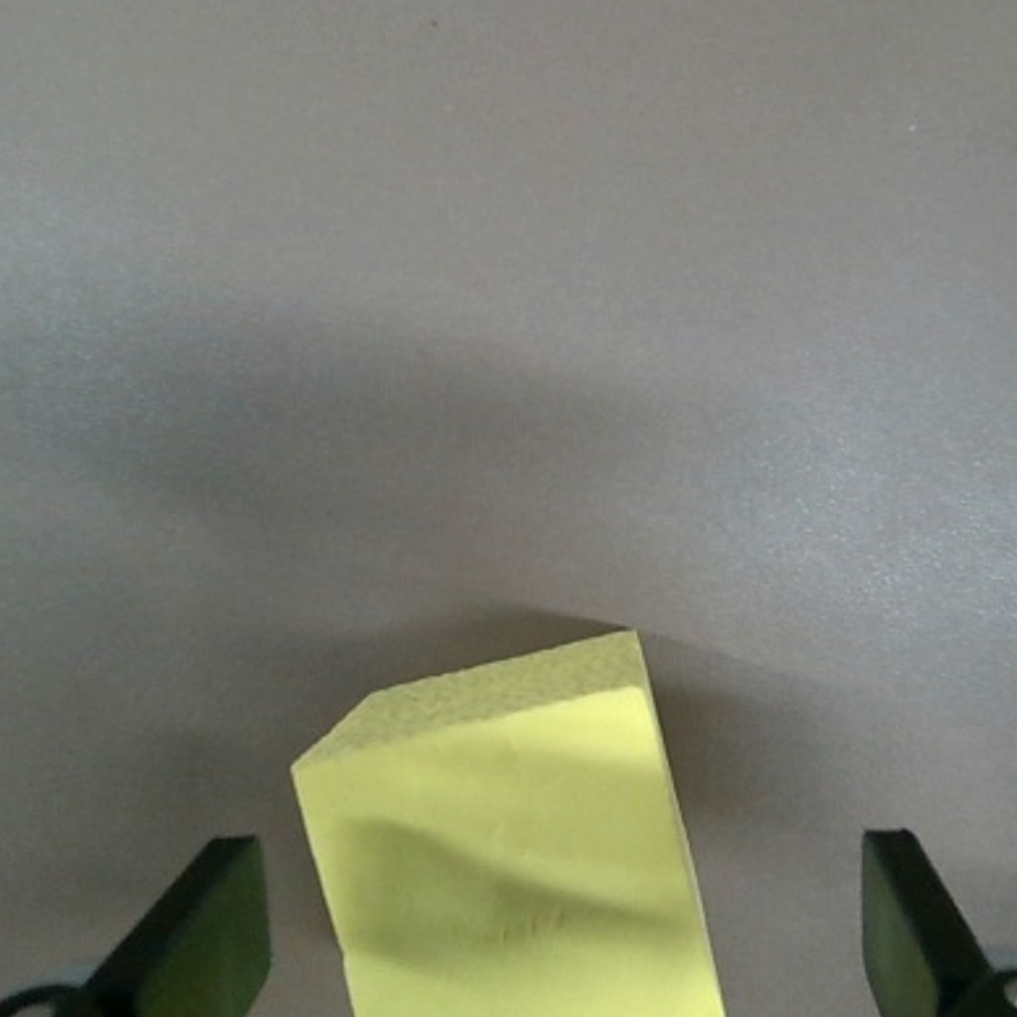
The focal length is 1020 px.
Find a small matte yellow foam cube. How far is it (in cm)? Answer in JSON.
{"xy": [496, 832], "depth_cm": 16.4}
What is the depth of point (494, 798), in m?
0.164
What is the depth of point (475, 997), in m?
0.164
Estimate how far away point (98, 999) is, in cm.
10.9
